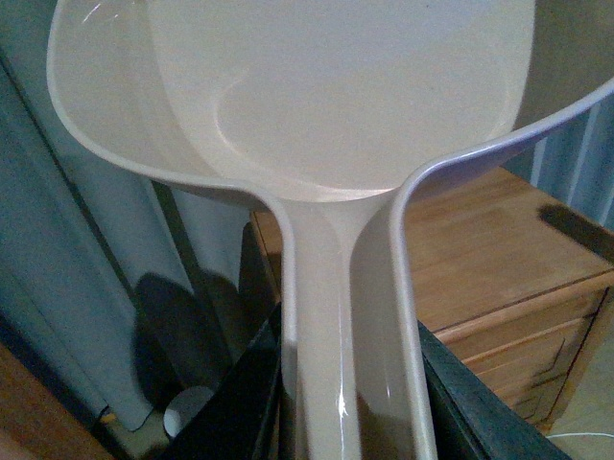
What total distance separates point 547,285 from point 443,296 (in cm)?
13.2

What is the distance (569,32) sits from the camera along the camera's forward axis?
148 mm

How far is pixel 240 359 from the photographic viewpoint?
7.8 centimetres

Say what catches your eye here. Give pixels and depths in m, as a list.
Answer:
- white scoop [317, 105]: 0.180 m

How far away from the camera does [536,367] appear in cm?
59.4

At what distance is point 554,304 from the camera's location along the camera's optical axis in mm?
481

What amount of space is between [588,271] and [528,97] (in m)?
0.45

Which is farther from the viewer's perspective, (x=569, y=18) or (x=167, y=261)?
(x=167, y=261)

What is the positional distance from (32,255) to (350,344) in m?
0.72

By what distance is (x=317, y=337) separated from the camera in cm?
8.6

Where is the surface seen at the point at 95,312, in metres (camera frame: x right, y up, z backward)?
(-0.417, -0.154, -0.751)

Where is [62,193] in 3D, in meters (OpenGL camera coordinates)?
(-0.414, 0.071, -0.645)

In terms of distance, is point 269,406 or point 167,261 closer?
point 269,406

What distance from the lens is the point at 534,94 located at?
15.4cm

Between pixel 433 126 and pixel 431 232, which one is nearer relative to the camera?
pixel 433 126

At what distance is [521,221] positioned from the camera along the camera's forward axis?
58.7 centimetres

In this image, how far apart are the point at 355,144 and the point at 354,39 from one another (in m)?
0.05

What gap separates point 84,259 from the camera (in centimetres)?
70.9
